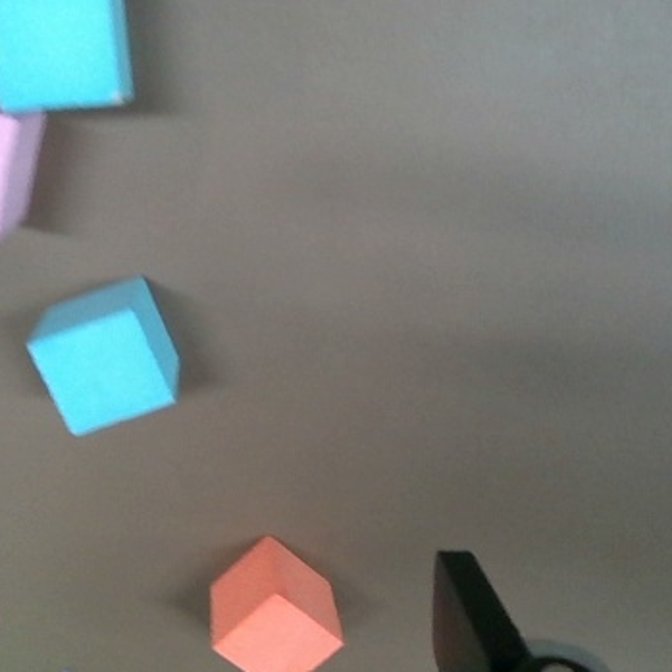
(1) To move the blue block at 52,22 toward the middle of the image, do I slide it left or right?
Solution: right
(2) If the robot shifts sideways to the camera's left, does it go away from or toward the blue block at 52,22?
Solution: toward
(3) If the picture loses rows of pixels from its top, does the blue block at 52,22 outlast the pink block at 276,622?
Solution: no
